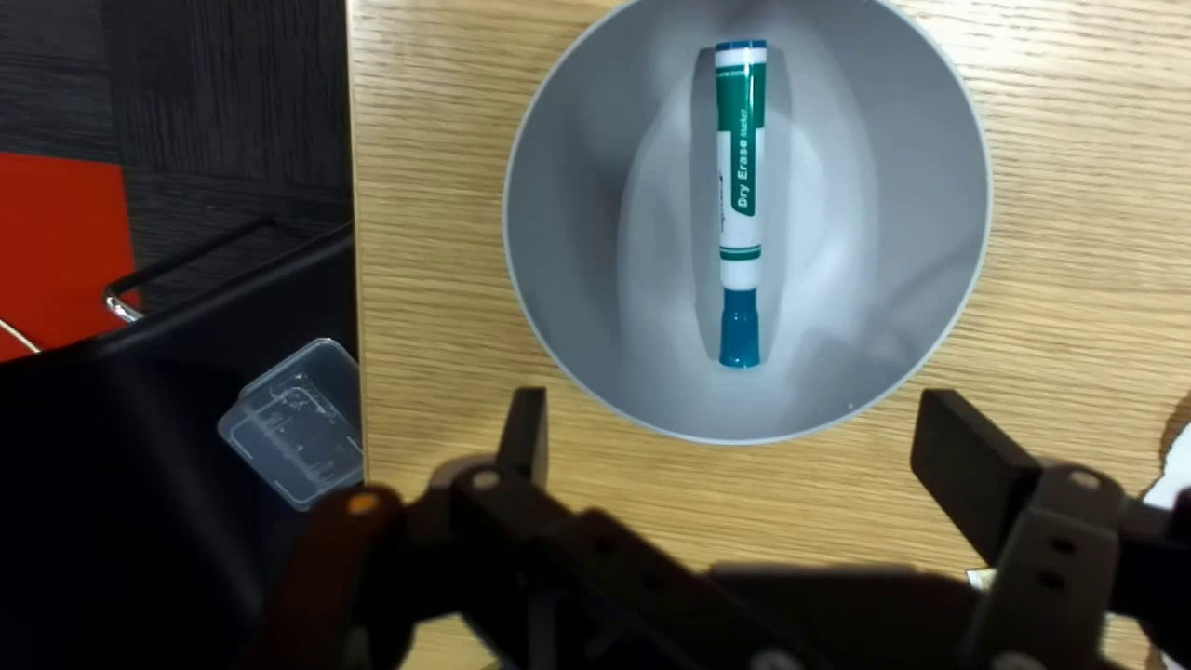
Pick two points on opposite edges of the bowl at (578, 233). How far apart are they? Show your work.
Actual span ≈ 17.1 cm
Edge pixels: (503, 222), (990, 222)
Apparent span = 990 - 503 = 487 px
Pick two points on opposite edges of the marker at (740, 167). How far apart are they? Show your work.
Actual span ≈ 13.1 cm
Edge pixels: (740, 42), (740, 368)
Apparent span = 368 - 42 = 326 px
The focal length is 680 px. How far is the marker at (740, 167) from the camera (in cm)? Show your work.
Depth = focal length * actual span / apparent span = 680 * 13.1 / 326 = 27.3 cm
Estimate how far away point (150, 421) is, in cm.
63.8
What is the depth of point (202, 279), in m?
1.126
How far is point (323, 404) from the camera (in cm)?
59.1
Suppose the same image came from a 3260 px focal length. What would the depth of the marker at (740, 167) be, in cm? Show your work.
Depth = focal length * actual span / apparent span = 3260 * 13.1 / 326 = 131.0 cm
